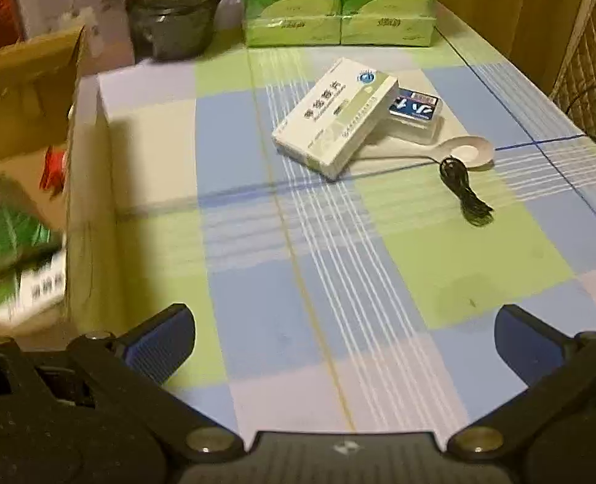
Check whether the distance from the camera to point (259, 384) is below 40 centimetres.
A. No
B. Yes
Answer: B. Yes
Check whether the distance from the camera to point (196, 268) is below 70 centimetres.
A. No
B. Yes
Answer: B. Yes
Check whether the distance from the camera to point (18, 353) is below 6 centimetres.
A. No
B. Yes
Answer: A. No
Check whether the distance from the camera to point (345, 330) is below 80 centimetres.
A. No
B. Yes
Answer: B. Yes
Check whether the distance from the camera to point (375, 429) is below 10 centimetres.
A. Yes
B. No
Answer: B. No
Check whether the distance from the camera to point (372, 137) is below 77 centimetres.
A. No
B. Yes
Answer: B. Yes
